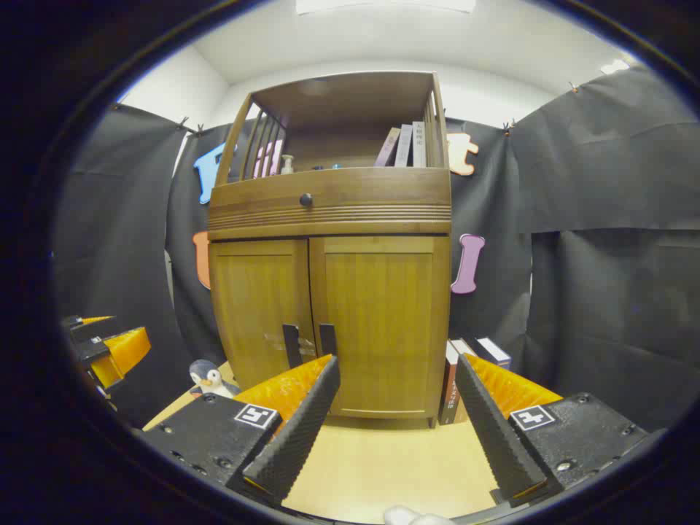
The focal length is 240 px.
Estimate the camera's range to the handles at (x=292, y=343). 452mm
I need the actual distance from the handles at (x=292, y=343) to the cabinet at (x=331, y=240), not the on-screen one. 253mm
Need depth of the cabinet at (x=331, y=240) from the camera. 452mm
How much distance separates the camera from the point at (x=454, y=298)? 968mm
